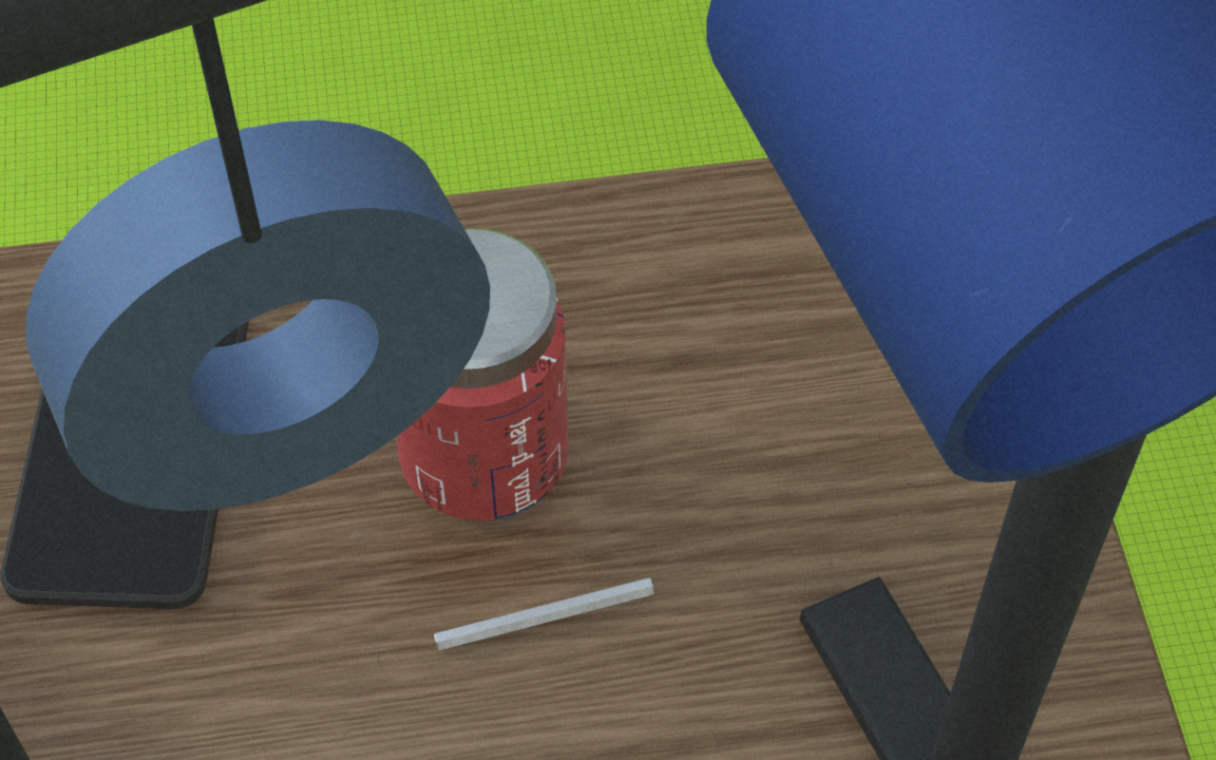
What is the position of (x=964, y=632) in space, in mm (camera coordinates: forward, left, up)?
(717, -121, -85)

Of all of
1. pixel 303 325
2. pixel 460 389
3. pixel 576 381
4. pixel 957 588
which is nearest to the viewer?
pixel 303 325

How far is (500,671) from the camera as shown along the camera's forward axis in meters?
0.71

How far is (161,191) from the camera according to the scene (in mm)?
312

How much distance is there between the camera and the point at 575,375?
2.543 feet

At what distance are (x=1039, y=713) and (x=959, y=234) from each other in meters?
0.45

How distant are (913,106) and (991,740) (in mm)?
360

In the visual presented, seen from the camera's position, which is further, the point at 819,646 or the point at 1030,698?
the point at 819,646

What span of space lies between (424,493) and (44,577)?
131mm

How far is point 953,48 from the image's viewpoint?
0.28 metres

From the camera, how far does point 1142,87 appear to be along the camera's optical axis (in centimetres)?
27.3

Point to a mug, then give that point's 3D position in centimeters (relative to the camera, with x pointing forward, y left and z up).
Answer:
(1003, 203), at (27.4, -5.1, 2.3)

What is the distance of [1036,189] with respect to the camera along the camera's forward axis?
0.27 meters

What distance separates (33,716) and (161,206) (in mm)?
431

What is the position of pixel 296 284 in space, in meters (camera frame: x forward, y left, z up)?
(0.321, 0.047, 0.014)

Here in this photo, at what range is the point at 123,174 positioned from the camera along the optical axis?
1763mm

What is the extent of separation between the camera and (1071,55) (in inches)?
10.88

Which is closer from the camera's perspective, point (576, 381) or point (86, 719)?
point (86, 719)
